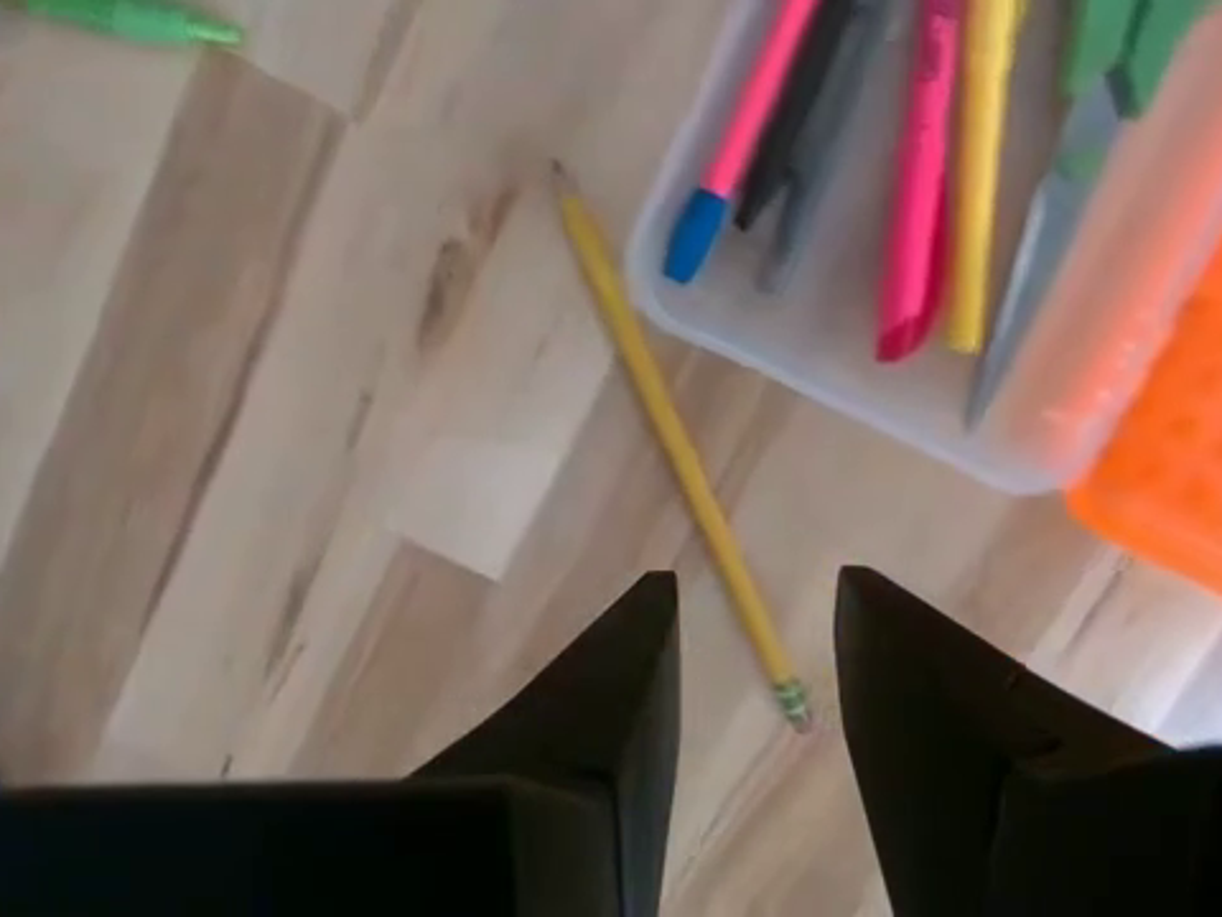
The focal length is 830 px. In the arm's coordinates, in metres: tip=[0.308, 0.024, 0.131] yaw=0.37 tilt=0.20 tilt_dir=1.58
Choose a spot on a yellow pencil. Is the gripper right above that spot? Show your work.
Yellow pencil: at (683, 457)
Where the gripper would land: (680, 443)
Gap right in the image ≈ 0.000 m
Gap up in the image ≈ -0.004 m
Image right, in the arm's axes = (cos(yaw), sin(yaw)) = (cos(0.37), sin(0.37)) = (0.932, 0.362)
Image up, in the arm's axes = (-sin(yaw), cos(yaw)) = (-0.362, 0.932)
Move = gap right × image right + gap up × image up = 0.000 × (0.932, 0.362) + (-0.004) × (-0.362, 0.932) = (0.001, -0.004) m
Target = tip + move = (0.308, 0.024) + (0.001, -0.004) = (0.309, 0.020) m
Distance to move = √(0.001² + (-0.004)²) = 0.004 m
Lined up (within 0.02 m)? 0.004 < 0.02, so yes
